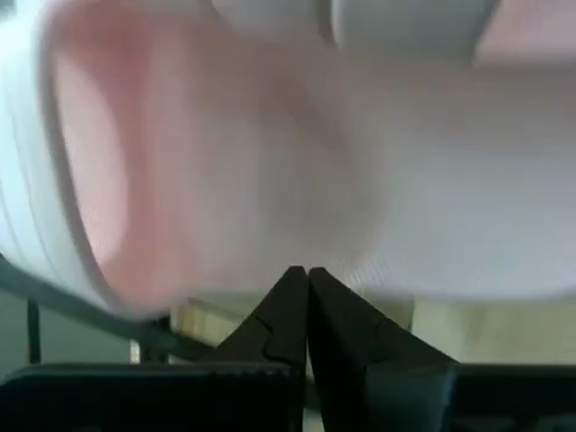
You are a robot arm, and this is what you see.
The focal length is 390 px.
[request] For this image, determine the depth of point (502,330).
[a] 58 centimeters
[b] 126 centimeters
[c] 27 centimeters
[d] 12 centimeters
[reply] c
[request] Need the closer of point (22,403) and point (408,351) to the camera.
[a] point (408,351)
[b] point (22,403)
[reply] b
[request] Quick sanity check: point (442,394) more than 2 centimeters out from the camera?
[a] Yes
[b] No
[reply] a
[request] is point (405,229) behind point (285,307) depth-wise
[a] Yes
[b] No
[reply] a
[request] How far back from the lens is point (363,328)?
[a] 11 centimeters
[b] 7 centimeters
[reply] b
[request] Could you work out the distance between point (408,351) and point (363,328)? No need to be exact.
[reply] 1 centimeter
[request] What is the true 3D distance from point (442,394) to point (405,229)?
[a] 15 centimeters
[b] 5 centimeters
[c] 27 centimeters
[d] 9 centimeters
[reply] a
